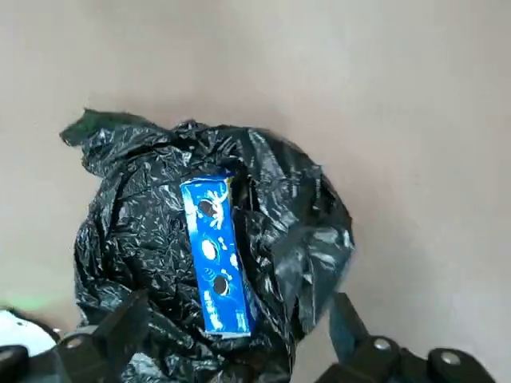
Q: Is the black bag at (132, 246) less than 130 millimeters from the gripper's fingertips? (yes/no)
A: No.
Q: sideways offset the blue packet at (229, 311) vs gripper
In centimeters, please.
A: Left by 2.5 centimeters.
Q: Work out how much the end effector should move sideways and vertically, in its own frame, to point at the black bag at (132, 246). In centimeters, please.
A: Left by 16.8 centimeters; down by 5.3 centimeters.
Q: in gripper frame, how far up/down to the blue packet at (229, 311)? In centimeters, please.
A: Down by 9.9 centimeters.
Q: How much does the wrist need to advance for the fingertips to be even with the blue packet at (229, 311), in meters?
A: 0.173 meters.
